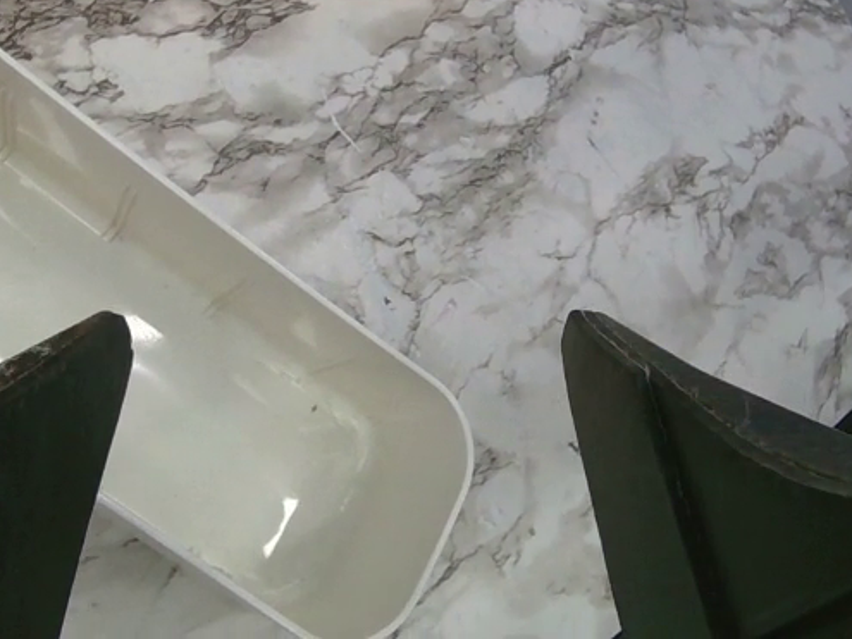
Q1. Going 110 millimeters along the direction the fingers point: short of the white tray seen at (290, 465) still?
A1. No.

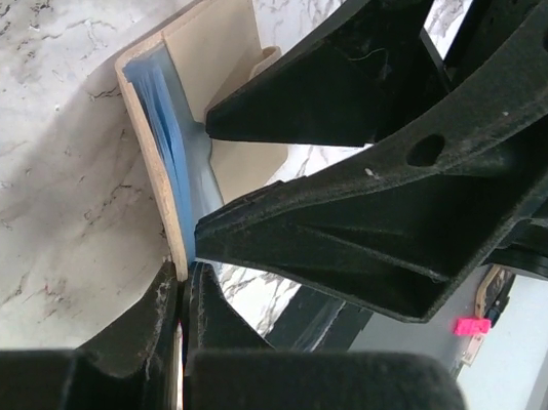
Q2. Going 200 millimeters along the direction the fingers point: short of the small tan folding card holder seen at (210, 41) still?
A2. No.

